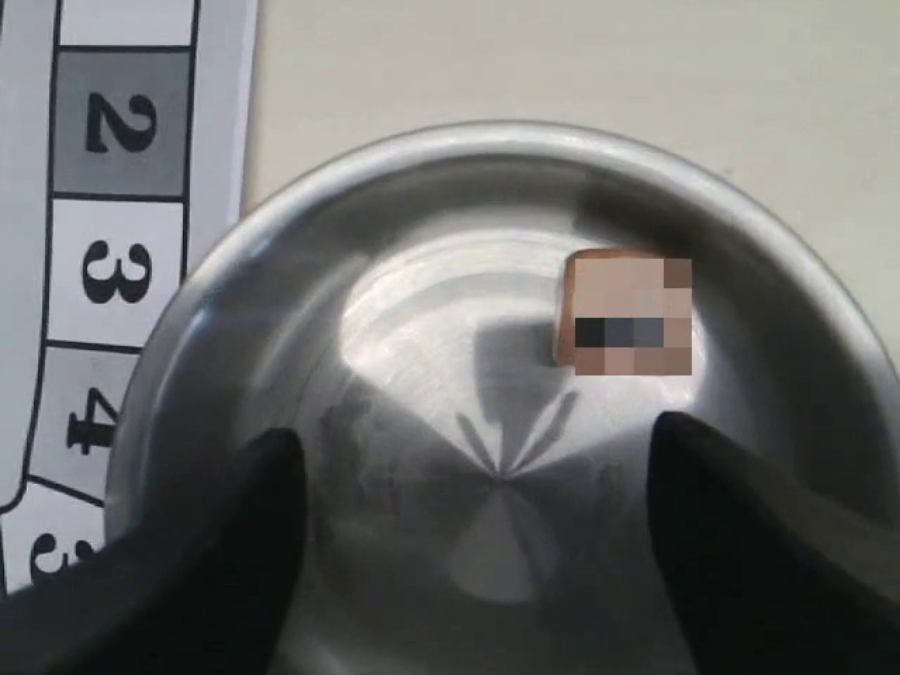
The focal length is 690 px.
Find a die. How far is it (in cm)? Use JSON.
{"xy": [625, 311], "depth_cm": 16.2}
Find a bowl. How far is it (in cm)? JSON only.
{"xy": [422, 148], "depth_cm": 15.8}
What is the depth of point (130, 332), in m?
0.21
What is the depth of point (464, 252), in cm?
19.4
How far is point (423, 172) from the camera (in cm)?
16.2
